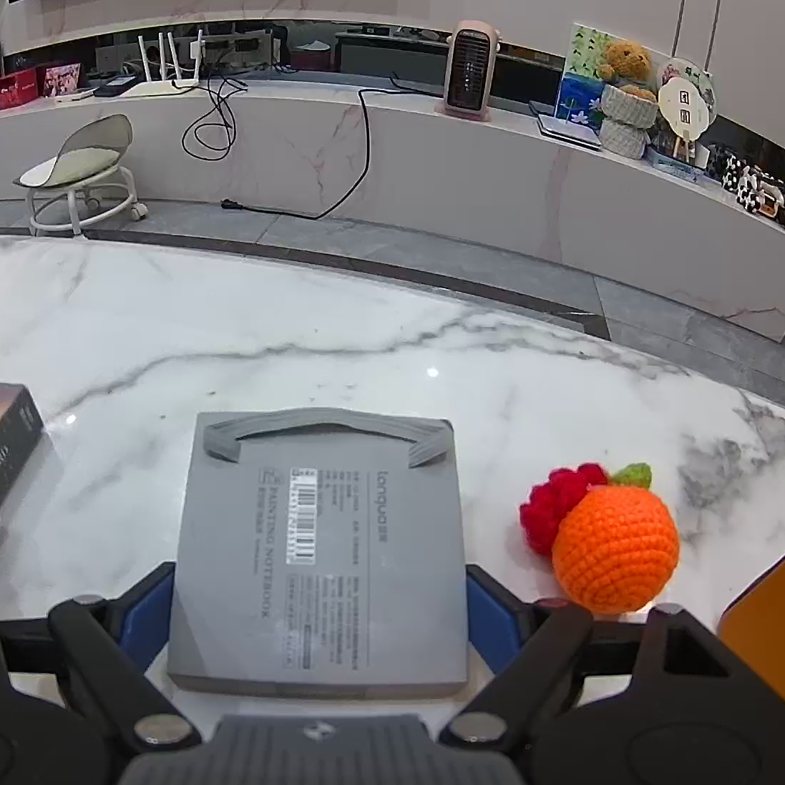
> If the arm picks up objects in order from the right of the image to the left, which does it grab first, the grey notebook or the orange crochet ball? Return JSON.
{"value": "the orange crochet ball"}
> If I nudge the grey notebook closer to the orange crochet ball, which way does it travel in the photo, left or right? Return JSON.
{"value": "right"}
